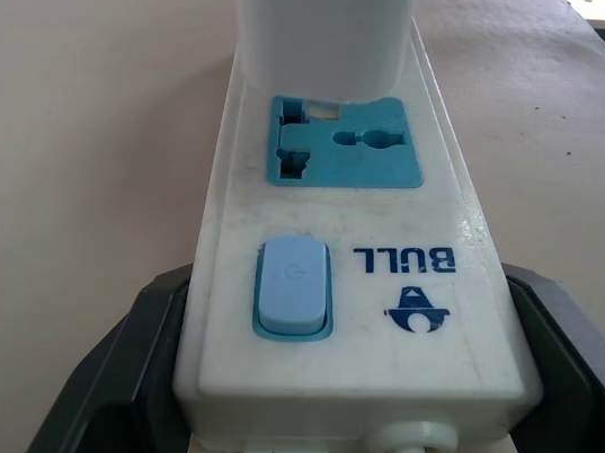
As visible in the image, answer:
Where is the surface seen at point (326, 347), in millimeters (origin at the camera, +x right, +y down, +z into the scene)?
(4, 19, 70)

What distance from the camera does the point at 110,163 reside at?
14.3 cm

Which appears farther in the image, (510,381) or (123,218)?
(123,218)

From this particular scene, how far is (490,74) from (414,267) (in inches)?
5.80

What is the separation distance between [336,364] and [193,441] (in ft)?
0.131

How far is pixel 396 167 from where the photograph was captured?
3.89 inches

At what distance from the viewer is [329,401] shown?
6.7 centimetres

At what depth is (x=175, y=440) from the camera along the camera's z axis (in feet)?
0.224

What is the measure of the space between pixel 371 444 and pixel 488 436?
2.1 centimetres

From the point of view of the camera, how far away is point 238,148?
104 mm

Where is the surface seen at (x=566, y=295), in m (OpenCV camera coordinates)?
(0.045, 0.012, 0.076)

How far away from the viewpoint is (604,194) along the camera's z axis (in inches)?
5.86

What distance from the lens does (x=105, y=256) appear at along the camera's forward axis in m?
0.119

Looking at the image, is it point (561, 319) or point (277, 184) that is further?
point (277, 184)

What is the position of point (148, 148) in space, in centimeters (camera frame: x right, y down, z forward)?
(-5.2, -2.6, 14.9)

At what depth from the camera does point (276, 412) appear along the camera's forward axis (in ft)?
0.226

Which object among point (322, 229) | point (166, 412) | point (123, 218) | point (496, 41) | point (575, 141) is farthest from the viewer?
point (496, 41)

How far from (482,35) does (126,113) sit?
167 mm

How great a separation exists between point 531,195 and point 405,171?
0.071 m

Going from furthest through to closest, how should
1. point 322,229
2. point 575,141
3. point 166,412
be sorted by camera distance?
point 575,141 → point 322,229 → point 166,412

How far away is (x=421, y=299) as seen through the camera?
0.077m

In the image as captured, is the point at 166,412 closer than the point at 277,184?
Yes

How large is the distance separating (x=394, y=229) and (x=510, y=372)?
0.107 ft
